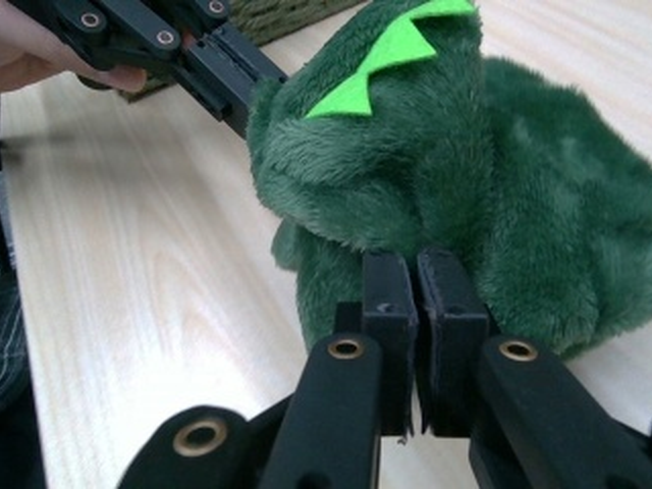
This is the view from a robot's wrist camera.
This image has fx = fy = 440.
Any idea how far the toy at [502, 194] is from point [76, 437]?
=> approx 183 mm
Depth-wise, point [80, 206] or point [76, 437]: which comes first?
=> Point [76, 437], I think.
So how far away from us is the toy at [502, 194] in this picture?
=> That's 127 mm.
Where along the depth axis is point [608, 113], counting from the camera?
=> It's roughly 226 mm from the lens.
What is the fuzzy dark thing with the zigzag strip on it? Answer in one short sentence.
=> It looks like a green plush toy or puppet with bright green felt spikes.
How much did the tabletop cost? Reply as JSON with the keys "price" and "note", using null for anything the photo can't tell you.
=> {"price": null, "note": "The photo doesn't show what the tabletop cost."}
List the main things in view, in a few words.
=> Green plush toy, black grippers, part of a hand, light wood-look table
